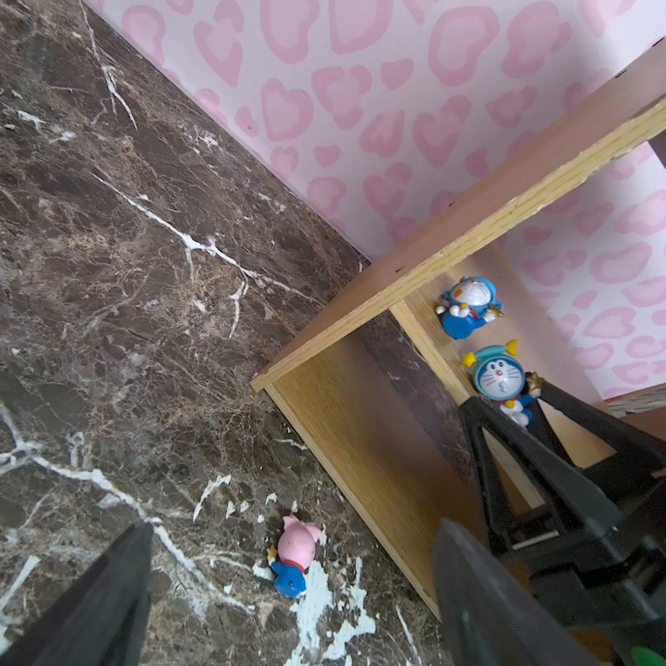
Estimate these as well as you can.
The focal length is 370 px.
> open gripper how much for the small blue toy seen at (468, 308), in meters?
0.031 meters, roughly.
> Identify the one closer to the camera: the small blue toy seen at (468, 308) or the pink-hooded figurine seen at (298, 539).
Looks like the small blue toy.
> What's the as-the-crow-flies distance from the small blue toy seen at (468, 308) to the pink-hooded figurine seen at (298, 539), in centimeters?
It comes to 20.6 centimeters.
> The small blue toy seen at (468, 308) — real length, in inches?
It measures roughly 1.7 inches.
